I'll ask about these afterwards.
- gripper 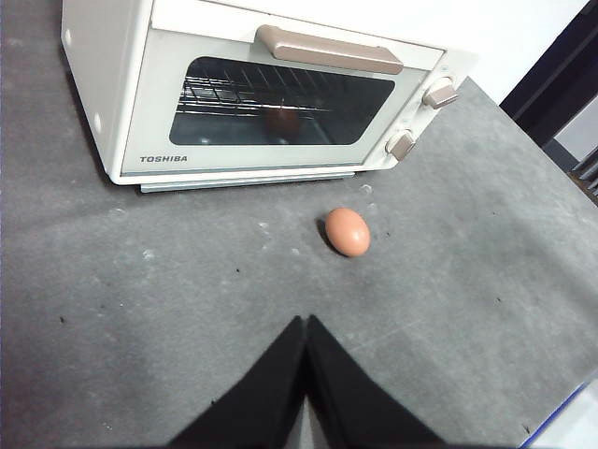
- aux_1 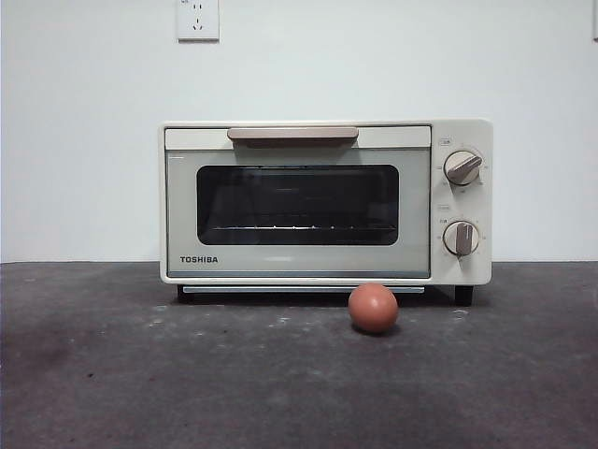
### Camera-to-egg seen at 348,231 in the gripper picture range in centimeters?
46.0 cm

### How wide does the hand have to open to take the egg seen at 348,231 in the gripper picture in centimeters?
4.7 cm

